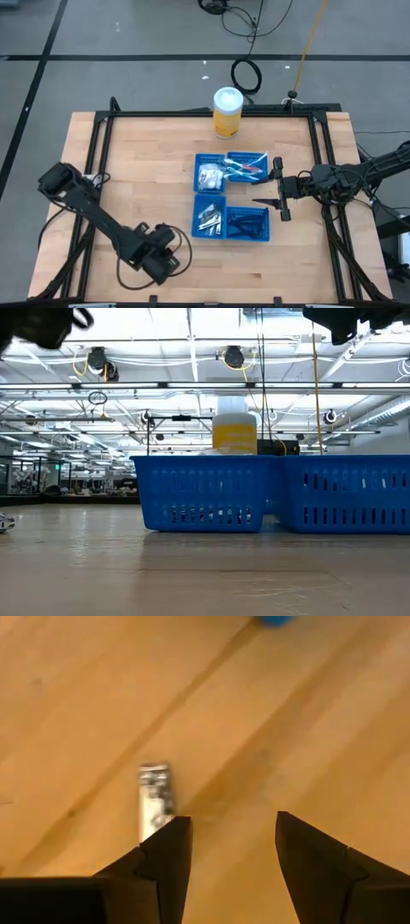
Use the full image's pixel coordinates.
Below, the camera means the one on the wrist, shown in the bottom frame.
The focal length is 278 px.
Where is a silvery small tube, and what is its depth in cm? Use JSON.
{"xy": [155, 797], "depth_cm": 16.6}
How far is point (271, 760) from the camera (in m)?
0.172
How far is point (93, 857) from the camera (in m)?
0.164
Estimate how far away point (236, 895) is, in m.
0.171
